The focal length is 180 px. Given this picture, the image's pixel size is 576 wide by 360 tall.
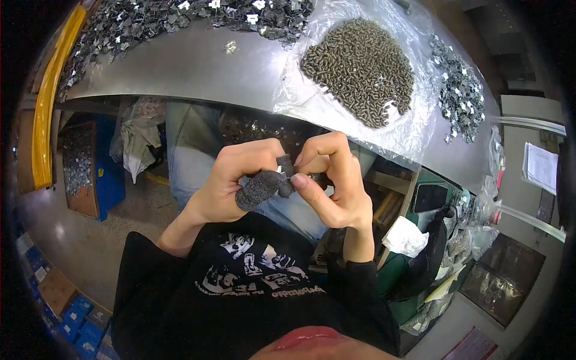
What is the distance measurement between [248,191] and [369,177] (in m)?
0.53

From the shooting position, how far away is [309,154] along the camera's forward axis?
6.10 inches

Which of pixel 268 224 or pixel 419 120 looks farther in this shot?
pixel 268 224

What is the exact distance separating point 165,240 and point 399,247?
20.43 inches

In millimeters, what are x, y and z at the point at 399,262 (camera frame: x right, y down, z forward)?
(308, 220, 419)

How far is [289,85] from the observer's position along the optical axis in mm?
264

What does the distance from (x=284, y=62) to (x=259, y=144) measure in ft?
0.60

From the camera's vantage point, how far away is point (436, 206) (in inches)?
15.44

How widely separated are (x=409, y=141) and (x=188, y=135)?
0.51 meters

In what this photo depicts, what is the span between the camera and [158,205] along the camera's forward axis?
0.91 m

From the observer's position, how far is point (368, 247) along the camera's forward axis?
0.32m

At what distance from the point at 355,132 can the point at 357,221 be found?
0.15 metres

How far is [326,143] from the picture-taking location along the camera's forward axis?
0.15 metres

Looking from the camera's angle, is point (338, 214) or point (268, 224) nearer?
point (338, 214)

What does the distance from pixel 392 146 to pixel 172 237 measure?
436 millimetres

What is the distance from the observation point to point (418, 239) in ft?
1.21

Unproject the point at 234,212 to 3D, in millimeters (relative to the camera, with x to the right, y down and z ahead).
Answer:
(-59, 29, 186)

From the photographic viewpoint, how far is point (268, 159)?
0.513 ft

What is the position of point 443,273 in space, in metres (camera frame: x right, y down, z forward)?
(0.577, 0.334, 0.447)

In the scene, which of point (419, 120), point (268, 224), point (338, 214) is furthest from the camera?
point (268, 224)

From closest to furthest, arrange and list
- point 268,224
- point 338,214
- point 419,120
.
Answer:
point 338,214
point 419,120
point 268,224

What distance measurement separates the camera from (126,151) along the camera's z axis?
17.25 inches
